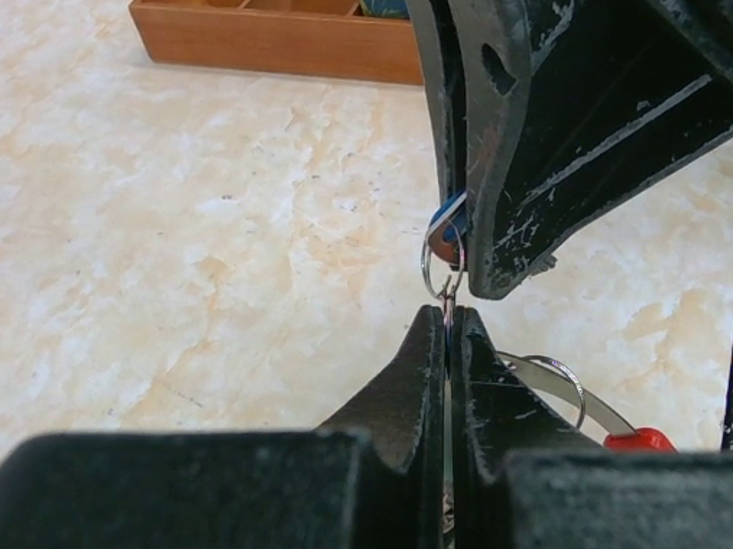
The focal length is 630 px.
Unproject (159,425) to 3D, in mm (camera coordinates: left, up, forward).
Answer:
(95, -70, 310)

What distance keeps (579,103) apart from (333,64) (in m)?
0.376

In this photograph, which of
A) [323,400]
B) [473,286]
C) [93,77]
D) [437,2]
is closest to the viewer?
[437,2]

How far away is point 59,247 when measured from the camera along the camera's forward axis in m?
0.396

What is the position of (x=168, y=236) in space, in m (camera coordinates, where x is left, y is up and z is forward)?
(0.116, 0.023, 0.390)

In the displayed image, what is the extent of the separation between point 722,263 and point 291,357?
23.6 centimetres

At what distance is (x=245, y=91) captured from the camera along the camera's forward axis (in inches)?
18.79

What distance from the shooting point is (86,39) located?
21.91 inches

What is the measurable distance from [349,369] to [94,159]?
0.828 ft

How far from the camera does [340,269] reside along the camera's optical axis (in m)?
0.355

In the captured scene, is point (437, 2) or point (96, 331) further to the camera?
point (96, 331)

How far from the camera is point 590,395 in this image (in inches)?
10.87

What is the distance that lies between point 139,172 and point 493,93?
37.2 centimetres

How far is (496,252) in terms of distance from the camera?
14.4 cm

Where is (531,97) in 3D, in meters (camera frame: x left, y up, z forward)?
(-0.030, 0.032, 0.109)

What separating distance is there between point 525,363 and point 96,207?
28.6 cm

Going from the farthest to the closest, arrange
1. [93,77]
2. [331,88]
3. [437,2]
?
[93,77], [331,88], [437,2]

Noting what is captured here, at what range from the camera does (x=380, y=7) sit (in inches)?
16.88

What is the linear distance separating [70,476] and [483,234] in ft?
0.367

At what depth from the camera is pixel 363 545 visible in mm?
39

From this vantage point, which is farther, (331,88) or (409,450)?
(331,88)

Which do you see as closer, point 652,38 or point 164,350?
point 652,38

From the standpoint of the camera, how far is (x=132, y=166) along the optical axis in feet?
1.433
